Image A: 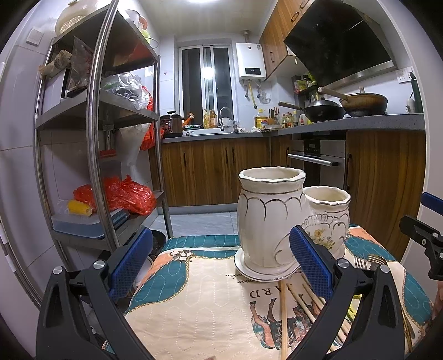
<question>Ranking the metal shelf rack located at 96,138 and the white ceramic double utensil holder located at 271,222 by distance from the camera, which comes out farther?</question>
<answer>The metal shelf rack.</answer>
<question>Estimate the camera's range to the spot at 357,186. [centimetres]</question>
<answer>50.1 centimeters.</answer>
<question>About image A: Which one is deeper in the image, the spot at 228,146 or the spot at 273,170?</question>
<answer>The spot at 228,146.</answer>
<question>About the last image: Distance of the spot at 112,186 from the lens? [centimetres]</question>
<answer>55.4 centimeters.</answer>
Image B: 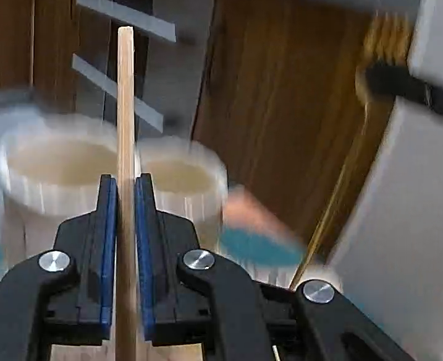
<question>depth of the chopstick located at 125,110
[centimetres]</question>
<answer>13.6 centimeters.</answer>
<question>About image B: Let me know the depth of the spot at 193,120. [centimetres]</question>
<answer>83.2 centimeters.</answer>
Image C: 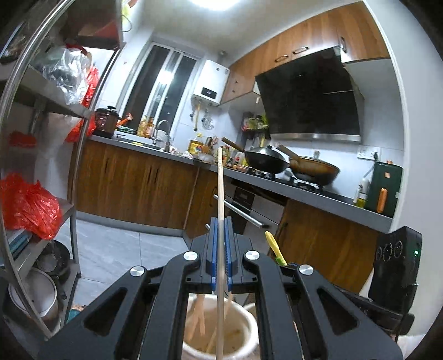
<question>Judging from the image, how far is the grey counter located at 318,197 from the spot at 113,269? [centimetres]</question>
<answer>119.1 centimeters.</answer>
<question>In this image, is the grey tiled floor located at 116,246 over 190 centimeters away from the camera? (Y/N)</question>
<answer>N.</answer>
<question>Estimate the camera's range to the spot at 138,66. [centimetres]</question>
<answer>164.4 centimeters.</answer>
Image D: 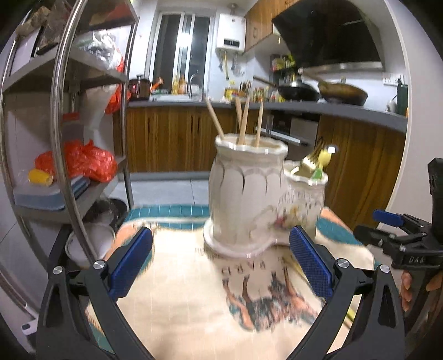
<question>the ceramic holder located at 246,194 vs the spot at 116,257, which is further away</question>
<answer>The ceramic holder located at 246,194.</answer>
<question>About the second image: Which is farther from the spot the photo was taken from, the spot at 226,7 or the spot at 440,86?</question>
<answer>The spot at 226,7.</answer>
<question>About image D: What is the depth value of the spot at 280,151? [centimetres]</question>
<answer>16.4 centimeters.</answer>
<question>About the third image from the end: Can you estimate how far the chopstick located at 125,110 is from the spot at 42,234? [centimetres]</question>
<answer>9.5 centimeters.</answer>
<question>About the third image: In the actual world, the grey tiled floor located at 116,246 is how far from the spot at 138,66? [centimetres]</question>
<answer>208.9 centimeters.</answer>
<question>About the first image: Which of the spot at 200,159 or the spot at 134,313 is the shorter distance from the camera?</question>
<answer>The spot at 134,313.</answer>
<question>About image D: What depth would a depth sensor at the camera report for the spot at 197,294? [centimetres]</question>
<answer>16.2 centimeters.</answer>
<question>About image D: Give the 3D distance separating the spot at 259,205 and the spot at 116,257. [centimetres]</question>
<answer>14.0 centimeters.</answer>
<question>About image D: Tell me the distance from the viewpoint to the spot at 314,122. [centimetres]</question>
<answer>62.5 centimeters.</answer>
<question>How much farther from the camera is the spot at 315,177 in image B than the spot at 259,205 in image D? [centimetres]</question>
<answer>47.8 centimeters.</answer>
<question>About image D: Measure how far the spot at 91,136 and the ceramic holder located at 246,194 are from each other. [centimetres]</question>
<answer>123.6 centimeters.</answer>
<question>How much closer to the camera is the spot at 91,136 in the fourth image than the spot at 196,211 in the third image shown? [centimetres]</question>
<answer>52.3 centimeters.</answer>
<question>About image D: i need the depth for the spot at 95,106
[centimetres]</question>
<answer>68.6 centimeters.</answer>
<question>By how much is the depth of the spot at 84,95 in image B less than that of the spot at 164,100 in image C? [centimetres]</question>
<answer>75.0 centimeters.</answer>
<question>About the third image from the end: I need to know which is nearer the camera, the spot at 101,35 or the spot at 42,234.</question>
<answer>The spot at 42,234.</answer>
